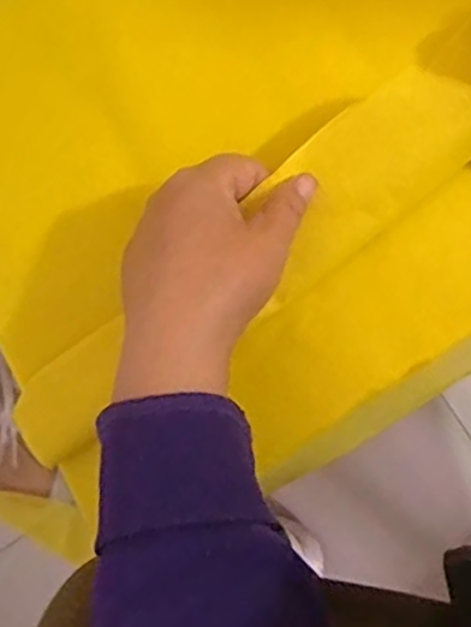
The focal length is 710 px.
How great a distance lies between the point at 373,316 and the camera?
36.9 cm

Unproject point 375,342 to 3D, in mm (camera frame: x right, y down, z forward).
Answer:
(73, 15, 367)

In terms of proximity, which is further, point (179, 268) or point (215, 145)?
point (215, 145)

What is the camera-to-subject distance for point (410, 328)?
14.47 inches

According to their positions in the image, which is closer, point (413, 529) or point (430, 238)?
point (430, 238)

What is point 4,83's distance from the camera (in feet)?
1.345

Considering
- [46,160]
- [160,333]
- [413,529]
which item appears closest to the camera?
[160,333]

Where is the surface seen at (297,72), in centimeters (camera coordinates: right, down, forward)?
(3.6, -14.0, 39.9)

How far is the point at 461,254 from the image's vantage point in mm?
369

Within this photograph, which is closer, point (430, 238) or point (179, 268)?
point (179, 268)

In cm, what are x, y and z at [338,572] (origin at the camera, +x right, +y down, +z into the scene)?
(10.5, 25.9, 72.9)

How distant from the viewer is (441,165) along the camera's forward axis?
0.366 metres

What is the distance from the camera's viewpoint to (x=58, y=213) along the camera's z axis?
1.329 feet

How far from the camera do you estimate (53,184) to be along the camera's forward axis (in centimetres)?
40.8

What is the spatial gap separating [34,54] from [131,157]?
83 mm

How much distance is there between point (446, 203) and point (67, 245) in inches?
8.22

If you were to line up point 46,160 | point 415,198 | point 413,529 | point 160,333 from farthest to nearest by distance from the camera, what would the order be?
point 413,529, point 46,160, point 415,198, point 160,333

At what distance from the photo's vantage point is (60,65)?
1.341 ft

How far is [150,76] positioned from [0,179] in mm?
103

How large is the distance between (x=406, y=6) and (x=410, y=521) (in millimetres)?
531

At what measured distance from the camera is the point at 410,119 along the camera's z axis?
1.172 ft

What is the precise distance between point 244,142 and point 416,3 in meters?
0.129

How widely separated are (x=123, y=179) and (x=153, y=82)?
2.34 inches
